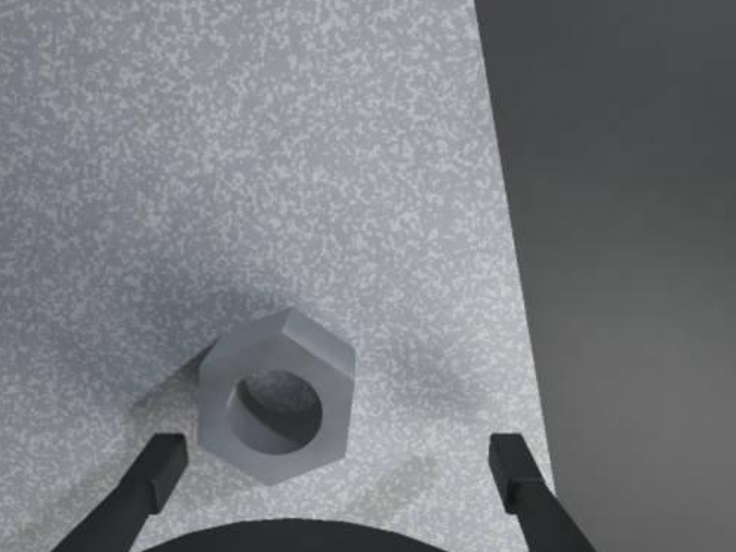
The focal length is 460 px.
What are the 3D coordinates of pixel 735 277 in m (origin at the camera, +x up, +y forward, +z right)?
(0.000, 0.134, 0.107)

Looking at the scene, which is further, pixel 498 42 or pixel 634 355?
pixel 634 355

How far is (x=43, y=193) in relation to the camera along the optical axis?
0.403ft

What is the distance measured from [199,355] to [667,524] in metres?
0.16

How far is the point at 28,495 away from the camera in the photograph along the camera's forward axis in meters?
0.15

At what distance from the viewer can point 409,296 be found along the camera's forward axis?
133 millimetres

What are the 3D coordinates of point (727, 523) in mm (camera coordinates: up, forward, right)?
(-83, 156, 121)

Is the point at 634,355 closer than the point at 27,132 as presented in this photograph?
No

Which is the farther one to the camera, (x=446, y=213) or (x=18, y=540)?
(x=18, y=540)

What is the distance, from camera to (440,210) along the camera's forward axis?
0.13 m

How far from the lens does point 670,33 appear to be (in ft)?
0.38

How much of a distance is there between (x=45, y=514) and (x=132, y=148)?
11.9cm

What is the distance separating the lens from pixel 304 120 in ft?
0.39

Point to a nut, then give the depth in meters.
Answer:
(262, 428), 0.131 meters

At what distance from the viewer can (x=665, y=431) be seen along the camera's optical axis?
0.15 meters

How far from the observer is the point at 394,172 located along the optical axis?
124 millimetres

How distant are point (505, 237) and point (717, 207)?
60mm

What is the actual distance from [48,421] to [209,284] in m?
0.07
